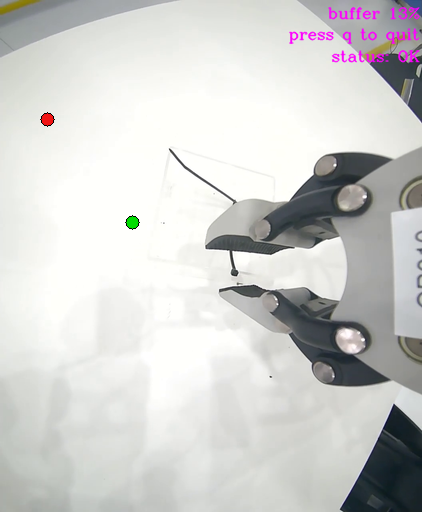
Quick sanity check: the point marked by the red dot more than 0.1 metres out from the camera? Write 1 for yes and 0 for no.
1
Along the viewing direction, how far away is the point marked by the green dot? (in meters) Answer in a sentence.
By my estimate, the point marked by the green dot is 0.179 metres from the camera.
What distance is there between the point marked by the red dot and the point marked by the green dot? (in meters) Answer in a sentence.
distance from the point marked by the red dot to the point marked by the green dot is roughly 0.139 metres
